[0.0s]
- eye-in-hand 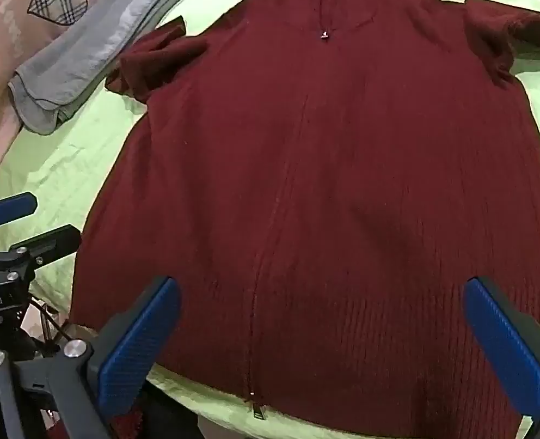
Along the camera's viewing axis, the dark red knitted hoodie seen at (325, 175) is 0.275m out.
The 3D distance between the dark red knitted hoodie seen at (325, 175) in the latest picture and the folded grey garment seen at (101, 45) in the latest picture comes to 0.591m.
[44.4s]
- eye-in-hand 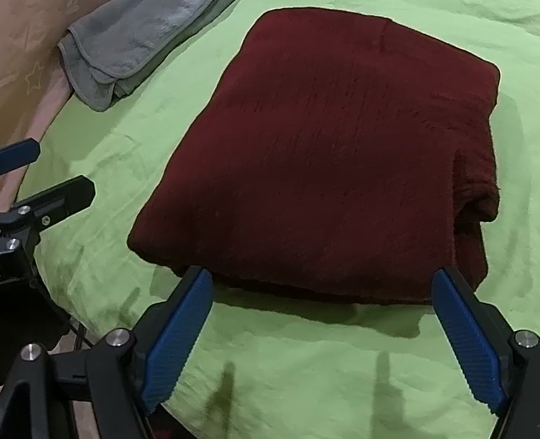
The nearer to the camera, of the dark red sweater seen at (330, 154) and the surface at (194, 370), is the dark red sweater seen at (330, 154).
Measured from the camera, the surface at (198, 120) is 0.245m away.
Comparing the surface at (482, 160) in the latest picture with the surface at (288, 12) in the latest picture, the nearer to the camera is the surface at (482, 160) in the latest picture.
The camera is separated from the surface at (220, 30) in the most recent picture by 0.458m.
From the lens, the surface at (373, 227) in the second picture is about 0.165m away.
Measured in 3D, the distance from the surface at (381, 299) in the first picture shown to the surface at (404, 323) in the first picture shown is 0.022m.
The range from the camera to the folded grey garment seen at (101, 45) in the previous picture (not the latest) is 0.567m.
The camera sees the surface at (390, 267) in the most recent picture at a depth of 0.156m.
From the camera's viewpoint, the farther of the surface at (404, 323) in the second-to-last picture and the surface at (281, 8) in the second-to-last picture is the surface at (281, 8) in the second-to-last picture.
